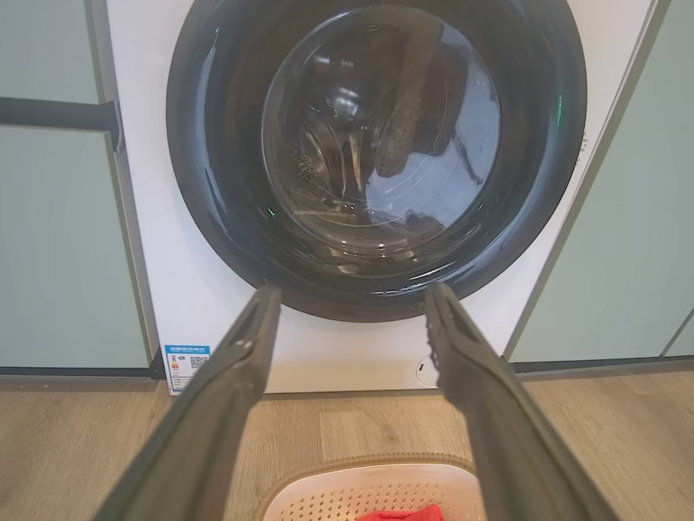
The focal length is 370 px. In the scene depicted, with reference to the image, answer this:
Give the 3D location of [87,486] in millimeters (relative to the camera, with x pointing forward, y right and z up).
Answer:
(525, -365, -318)

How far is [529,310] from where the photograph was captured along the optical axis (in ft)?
2.137

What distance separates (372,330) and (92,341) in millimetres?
426

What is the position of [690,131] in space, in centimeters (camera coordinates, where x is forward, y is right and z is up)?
(51.5, 52.1, 19.5)

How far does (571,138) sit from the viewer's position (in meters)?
0.433

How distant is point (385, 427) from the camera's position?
0.662 metres

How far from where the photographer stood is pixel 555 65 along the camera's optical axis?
15.51 inches

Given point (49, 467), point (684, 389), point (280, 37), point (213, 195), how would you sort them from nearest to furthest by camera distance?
point (280, 37)
point (213, 195)
point (49, 467)
point (684, 389)

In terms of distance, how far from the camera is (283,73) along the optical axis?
0.396 meters

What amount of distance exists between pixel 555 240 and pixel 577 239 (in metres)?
0.042

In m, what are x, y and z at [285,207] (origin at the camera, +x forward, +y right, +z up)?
(0.484, -0.080, 0.070)

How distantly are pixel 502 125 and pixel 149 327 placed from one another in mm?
566

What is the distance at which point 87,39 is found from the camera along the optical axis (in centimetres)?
35.7

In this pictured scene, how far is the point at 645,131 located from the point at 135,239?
2.372 ft

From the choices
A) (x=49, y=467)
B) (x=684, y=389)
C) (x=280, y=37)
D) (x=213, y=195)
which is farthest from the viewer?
(x=684, y=389)

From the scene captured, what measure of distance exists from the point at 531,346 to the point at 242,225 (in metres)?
0.585

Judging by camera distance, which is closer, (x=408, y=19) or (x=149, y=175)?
(x=408, y=19)

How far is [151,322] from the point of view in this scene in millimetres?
557

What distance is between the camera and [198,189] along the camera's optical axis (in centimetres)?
42.3

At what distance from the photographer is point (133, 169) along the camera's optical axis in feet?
1.401

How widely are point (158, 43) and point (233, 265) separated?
0.252 meters

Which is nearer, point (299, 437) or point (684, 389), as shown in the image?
point (299, 437)

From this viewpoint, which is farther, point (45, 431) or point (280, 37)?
point (45, 431)
